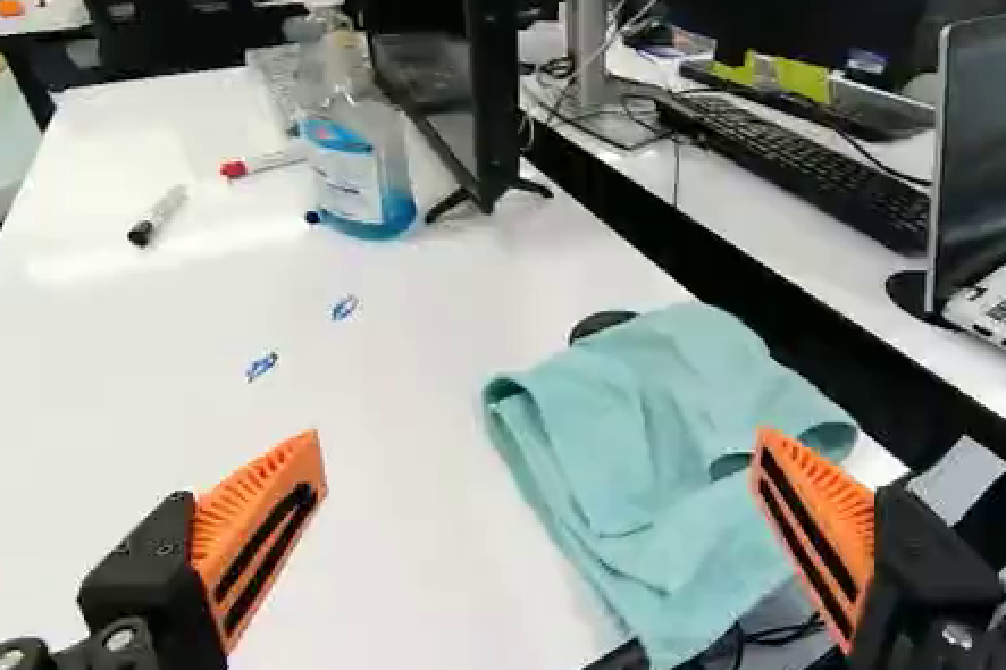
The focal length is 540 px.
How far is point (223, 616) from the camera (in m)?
0.124
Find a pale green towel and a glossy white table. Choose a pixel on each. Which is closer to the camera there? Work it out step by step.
Pale green towel: at (661, 450), depth ≈ 33.2 cm
Glossy white table: at (398, 578), depth ≈ 29.0 cm
Comparison: 29.0 < 33.2
Closer to the camera: glossy white table
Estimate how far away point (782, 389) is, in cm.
36.0
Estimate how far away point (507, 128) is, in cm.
51.2
